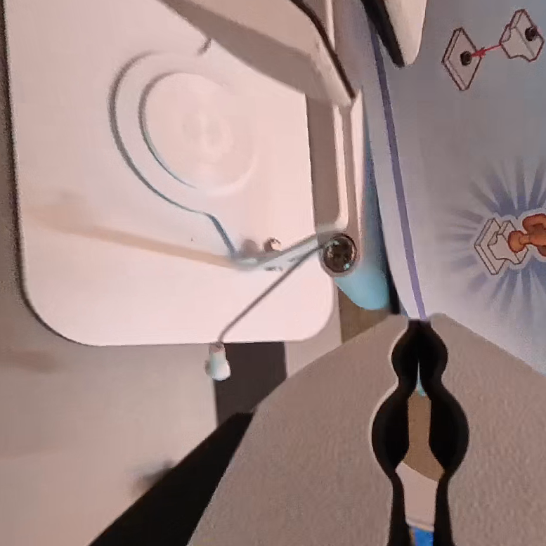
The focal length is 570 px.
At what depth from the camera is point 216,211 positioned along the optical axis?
0.341 meters

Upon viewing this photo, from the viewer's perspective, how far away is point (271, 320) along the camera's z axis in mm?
350

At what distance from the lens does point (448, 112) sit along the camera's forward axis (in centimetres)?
16.6

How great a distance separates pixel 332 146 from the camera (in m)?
0.175

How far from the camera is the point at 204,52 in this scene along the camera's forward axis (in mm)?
355

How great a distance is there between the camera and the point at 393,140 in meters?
0.175

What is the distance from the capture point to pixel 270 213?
36.0 centimetres

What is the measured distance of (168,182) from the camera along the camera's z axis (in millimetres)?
330

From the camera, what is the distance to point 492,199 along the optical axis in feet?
0.514
